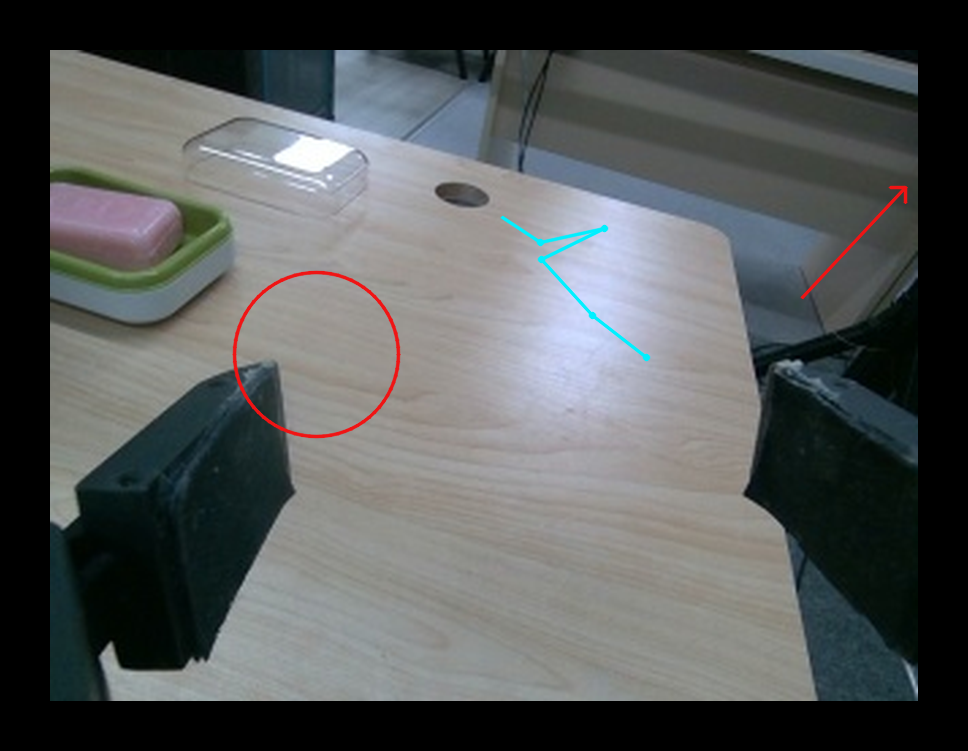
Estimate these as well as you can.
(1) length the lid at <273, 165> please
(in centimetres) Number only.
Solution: 13
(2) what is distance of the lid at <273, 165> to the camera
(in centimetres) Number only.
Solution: 43
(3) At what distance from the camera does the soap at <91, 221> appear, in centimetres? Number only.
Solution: 31
